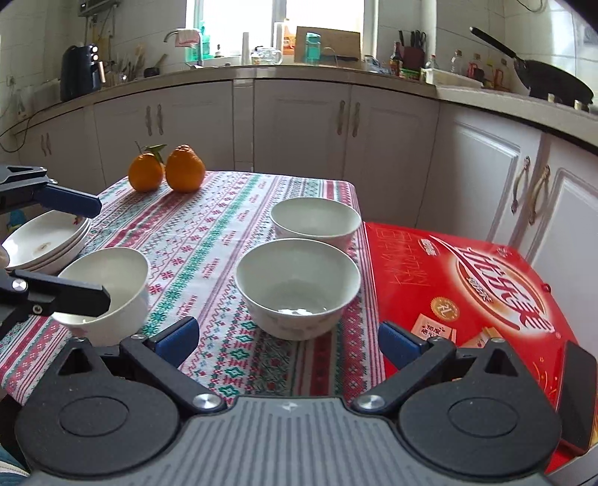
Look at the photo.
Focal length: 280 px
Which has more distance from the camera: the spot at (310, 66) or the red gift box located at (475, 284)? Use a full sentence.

Between the red gift box located at (475, 284) and the spot at (310, 66), the more distant from the lens is the spot at (310, 66).

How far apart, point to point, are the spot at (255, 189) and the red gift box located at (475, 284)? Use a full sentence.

The distance of the spot at (255, 189) from the red gift box located at (475, 284) is about 42.5 centimeters.

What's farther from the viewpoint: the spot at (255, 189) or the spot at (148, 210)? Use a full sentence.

Seen from the camera, of the spot at (255, 189) and the spot at (148, 210) the further one is the spot at (255, 189).

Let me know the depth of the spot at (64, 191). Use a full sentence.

The distance between the lens and the spot at (64, 191) is 15.2 centimeters.

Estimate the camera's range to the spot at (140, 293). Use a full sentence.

From the lens, the spot at (140, 293) is about 20.6 centimeters away.

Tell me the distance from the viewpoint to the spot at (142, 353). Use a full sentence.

Looking through the camera, the spot at (142, 353) is about 8.0 centimeters away.

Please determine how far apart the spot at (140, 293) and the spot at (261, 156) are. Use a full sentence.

A string stretched from the spot at (140, 293) to the spot at (261, 156) would measure 101.9 centimeters.

